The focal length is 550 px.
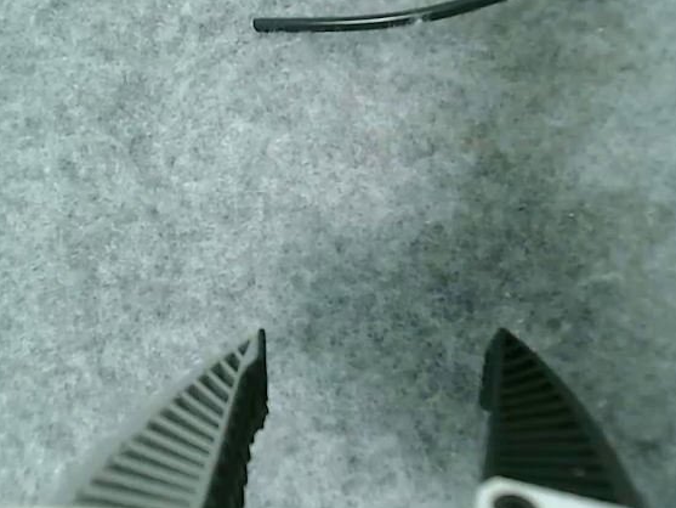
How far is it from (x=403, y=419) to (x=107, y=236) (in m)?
0.10

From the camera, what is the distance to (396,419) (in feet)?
0.47

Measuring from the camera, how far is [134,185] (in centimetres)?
15.8

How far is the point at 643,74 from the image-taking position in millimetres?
145

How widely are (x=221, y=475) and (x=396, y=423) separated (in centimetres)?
6.6

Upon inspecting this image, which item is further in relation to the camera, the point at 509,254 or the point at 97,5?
the point at 97,5

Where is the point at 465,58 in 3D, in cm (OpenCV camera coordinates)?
(3.5, -5.3, 15.0)

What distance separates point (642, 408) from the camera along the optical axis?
0.451 ft

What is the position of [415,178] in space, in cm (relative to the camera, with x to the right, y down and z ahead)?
(2.1, -2.1, 14.9)

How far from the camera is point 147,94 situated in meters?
0.16

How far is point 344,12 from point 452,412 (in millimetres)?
114

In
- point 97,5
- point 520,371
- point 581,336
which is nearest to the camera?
point 520,371

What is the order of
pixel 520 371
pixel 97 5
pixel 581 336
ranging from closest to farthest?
pixel 520 371
pixel 581 336
pixel 97 5

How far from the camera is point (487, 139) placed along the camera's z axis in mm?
148

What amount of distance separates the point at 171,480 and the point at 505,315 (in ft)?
0.31

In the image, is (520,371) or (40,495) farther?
(40,495)

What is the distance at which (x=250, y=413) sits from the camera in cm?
10.7

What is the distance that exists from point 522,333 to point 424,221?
0.126 ft

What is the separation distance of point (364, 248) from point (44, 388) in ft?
0.33

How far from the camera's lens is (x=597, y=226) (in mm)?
143

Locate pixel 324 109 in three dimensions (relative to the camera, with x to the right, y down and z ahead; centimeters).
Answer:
(-0.4, -4.1, 15.4)

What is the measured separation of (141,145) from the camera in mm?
159
